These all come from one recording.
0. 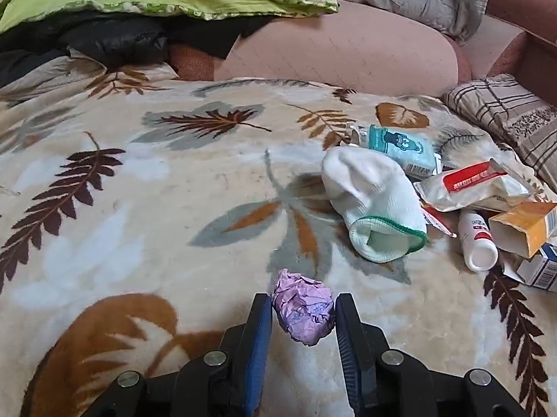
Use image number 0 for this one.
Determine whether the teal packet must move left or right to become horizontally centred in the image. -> left
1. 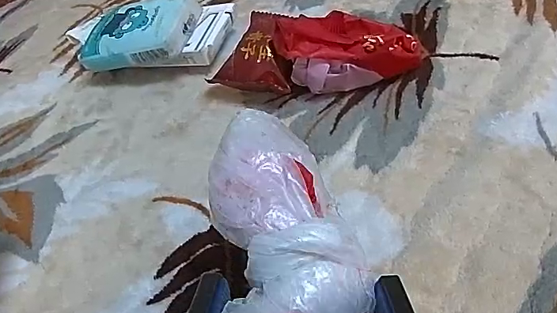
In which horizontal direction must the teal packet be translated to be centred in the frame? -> right
